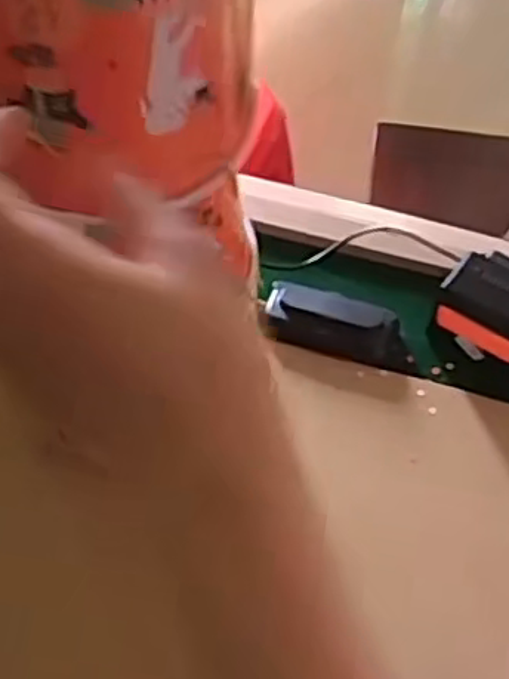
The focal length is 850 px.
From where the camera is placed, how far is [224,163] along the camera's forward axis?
40.4 cm

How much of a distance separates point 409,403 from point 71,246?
46.8 centimetres

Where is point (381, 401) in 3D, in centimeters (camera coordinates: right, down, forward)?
(9.7, 4.9, 66.2)

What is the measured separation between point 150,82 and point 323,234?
16.03 inches

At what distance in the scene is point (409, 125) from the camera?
1.244 meters

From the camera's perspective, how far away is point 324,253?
2.383ft

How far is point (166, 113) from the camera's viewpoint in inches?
14.06

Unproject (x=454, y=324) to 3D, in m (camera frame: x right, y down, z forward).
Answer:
(0.154, -0.011, 0.664)

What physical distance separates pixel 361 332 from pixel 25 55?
0.401 metres

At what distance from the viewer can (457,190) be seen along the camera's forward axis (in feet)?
4.266

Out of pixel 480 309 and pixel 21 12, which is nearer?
pixel 21 12

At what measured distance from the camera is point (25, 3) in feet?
0.998

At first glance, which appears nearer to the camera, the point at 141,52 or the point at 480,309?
the point at 141,52

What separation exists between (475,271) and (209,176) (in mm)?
308

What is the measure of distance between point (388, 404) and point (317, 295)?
0.105m

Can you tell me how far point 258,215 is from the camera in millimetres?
742

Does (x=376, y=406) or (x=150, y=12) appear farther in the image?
(x=376, y=406)

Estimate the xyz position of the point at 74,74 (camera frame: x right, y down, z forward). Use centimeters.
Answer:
(-7.0, -10.2, 32.6)

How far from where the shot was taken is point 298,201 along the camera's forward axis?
0.749 m

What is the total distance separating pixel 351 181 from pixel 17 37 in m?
1.001

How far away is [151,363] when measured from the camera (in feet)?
0.773
